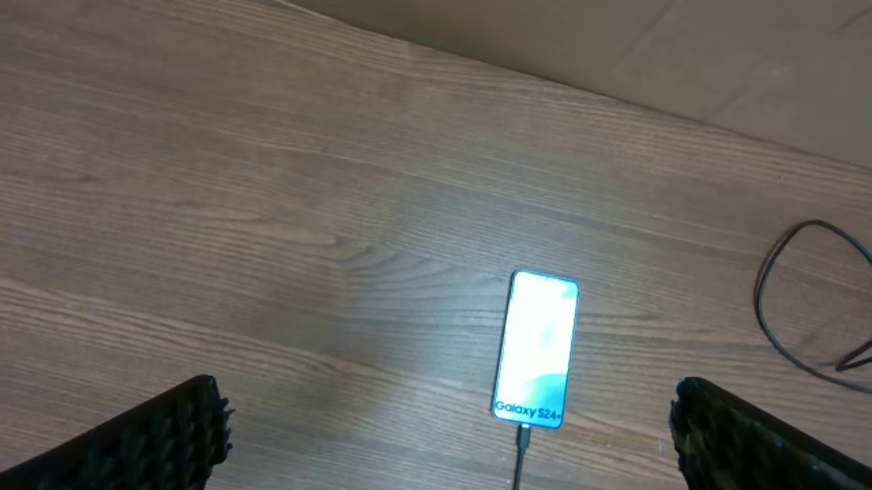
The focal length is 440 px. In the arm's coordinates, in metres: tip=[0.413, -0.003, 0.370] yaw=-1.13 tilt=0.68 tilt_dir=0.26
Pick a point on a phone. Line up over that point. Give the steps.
Phone: pixel (532, 385)
Spot straight below the gripper: (383, 353)
Gap right in the image ≈ 0.156 m
Gap up in the image ≈ -0.033 m
Image right, in the arm's axes = (cos(yaw), sin(yaw)) = (cos(-1.13), sin(-1.13)) = (0.427, -0.904)
Image up, in the arm's axes = (-sin(yaw), cos(yaw)) = (0.904, 0.427)
Move = gap right · image right + gap up · image up = 0.156 · (0.427, -0.904) + (-0.033) · (0.904, 0.427) = (0.037, -0.155) m
Goal = tip + move = (0.413, -0.003) + (0.037, -0.155) = (0.450, -0.158) m
Distance to move = √(0.037² + (-0.155)²) = 0.159 m
Lined up to begin with (within 0.02 m)? 0.159 ≥ 0.02, so no
